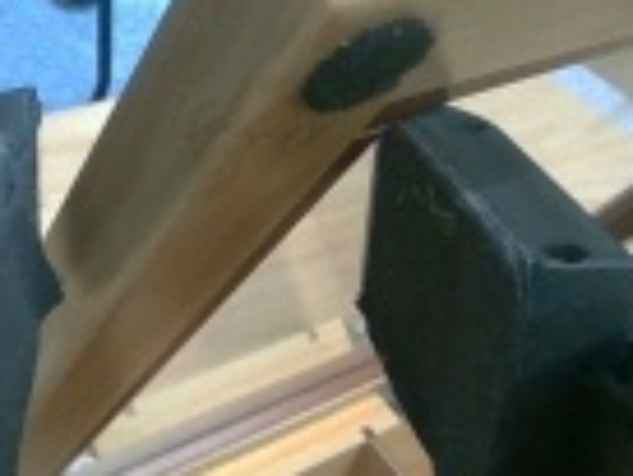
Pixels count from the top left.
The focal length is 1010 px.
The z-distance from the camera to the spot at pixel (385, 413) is 33 cm.
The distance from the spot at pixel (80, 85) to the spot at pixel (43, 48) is 11 cm.
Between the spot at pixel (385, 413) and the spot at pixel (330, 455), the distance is 3 cm.
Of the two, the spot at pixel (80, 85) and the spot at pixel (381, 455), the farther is the spot at pixel (80, 85).
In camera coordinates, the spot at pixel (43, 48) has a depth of 157 cm.
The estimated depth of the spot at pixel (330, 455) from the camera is 31 cm.
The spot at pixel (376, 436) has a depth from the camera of 32 cm.
